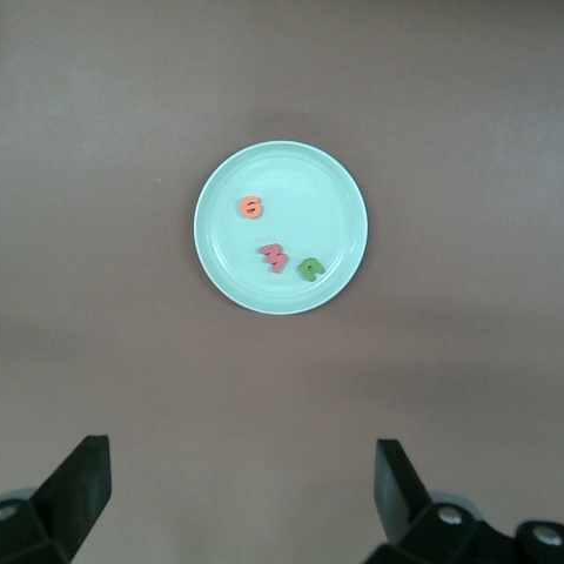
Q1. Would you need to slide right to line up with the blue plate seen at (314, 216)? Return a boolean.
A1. true

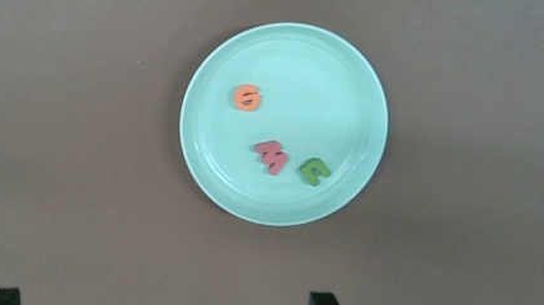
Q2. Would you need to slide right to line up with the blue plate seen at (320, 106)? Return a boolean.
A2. true

